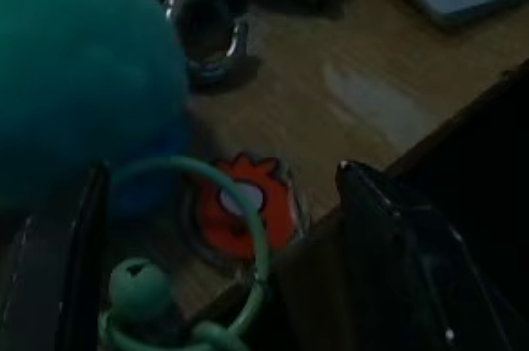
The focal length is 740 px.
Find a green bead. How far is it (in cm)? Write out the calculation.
Location: (140, 284)
Endpoints: (141, 259), (141, 322)
Size in the image = 322 − 259 = 63 px
Physical size ≈ 1.3 cm
Distance from the camera = focal length × physical size / size in the image = 740 × 1.3 / 63 = 15.3 cm
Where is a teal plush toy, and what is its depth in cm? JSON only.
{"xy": [8, 46], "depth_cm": 14.3}
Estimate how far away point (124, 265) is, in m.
0.15
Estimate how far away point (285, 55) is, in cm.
21.2
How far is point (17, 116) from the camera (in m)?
0.14
